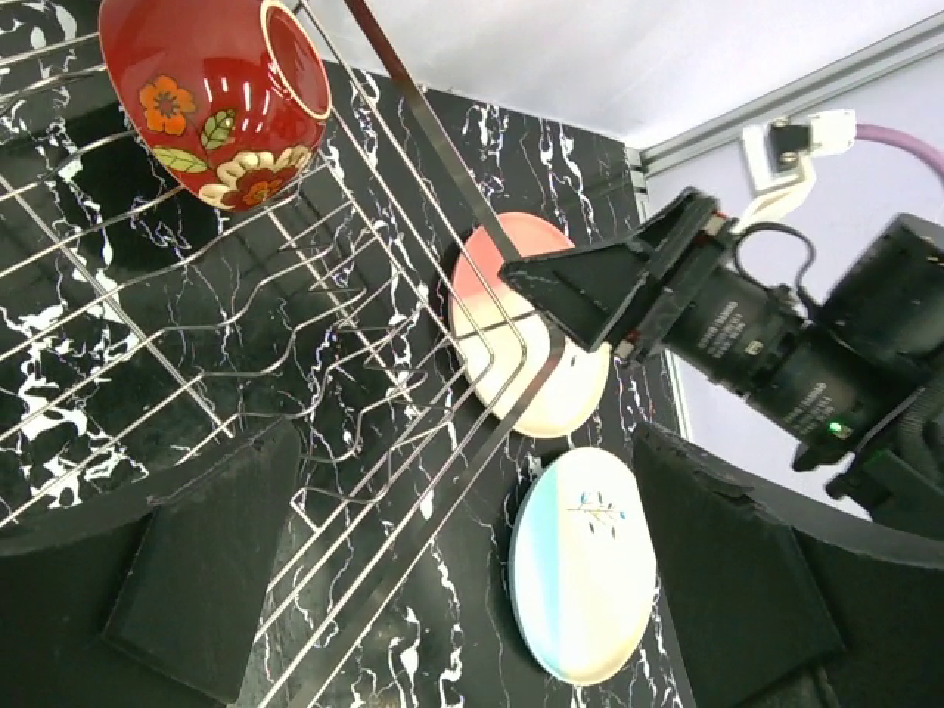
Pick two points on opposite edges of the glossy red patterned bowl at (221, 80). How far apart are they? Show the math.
Real size ≈ 9.9 cm
Edges: (123, 105), (331, 105)
Apparent size = 331 - 123 = 208 px
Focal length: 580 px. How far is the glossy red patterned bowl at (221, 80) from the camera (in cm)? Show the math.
Depth = focal length * real size / apparent size = 580 * 9.9 / 208 = 27.6 cm
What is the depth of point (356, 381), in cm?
41.2
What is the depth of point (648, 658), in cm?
58.6
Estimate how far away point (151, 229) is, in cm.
33.6
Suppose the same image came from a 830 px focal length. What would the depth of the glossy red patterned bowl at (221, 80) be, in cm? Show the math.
Depth = focal length * real size / apparent size = 830 * 9.9 / 208 = 39.5 cm
